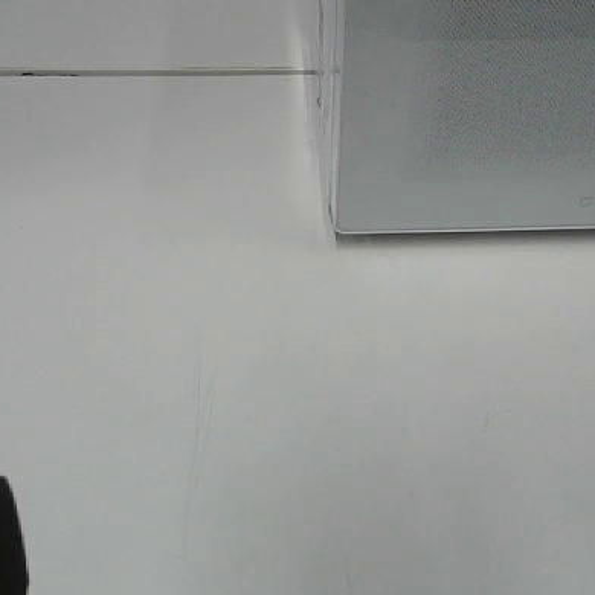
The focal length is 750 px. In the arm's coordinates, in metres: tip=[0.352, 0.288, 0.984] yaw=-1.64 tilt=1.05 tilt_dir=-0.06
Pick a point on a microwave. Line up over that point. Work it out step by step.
Microwave: pixel (475, 115)
Going straight down, the gripper lands: below the image
Gap right in the image ~ 0.096 m
Gap up in the image ~ 0.354 m
Image right, in the arm's axes = (cos(yaw), sin(yaw)) = (cos(-1.64), sin(-1.64)) = (-0.069, -0.998)
Image up, in the arm's axes = (-sin(yaw), cos(yaw)) = (0.998, -0.069)
Move = gap right * image right + gap up * image up = 0.096 * (-0.069, -0.998) + 0.354 * (0.998, -0.069) = (0.347, -0.120) m
New position = tip + move = (0.352, 0.288) + (0.347, -0.120) = (0.699, 0.168) m
Length of the move = sqrt(0.347**2 + (-0.120)**2) = 0.367 m
Lined up already (within 0.02 m)? 0.367 >= 0.02, so no
